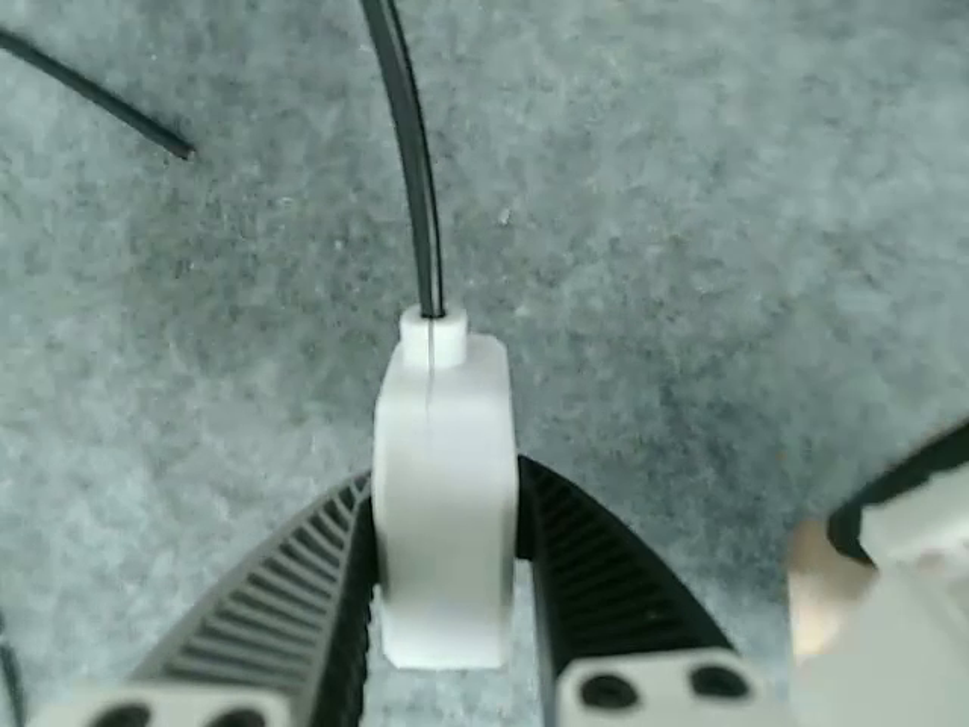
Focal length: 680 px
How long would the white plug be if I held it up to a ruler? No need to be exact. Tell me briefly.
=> Estimated 60 millimeters.
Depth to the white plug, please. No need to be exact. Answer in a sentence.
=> The depth is 105 millimeters.
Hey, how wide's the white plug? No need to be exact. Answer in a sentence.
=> It's about 23 millimeters across.
